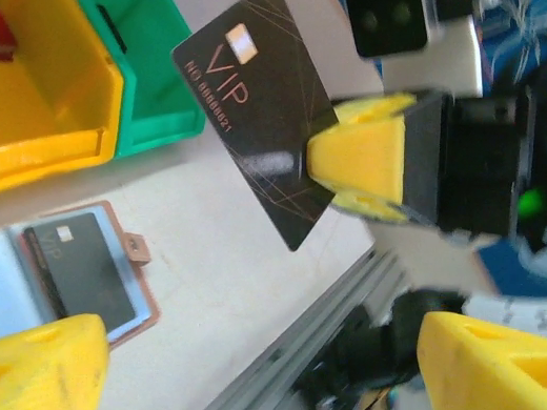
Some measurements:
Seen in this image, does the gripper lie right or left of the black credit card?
right
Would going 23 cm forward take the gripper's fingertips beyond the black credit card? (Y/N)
Y
